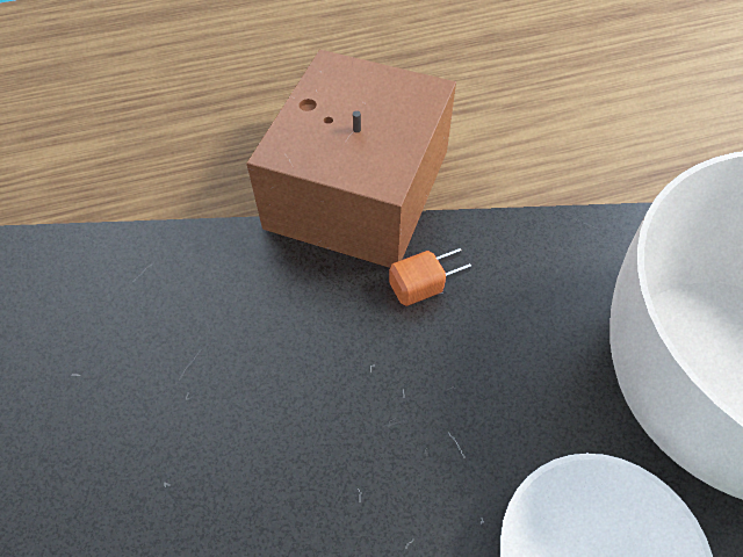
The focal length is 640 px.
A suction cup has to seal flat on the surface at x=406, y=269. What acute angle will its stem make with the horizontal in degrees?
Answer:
90°
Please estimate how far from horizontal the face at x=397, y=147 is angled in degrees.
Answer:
0°
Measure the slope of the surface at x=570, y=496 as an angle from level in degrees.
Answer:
38°
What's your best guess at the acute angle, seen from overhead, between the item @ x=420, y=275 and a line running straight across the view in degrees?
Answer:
24°
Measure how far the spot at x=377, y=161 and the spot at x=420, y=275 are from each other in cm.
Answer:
7cm
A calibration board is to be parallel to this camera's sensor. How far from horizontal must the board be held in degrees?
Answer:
33°
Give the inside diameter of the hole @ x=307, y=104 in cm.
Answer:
1cm
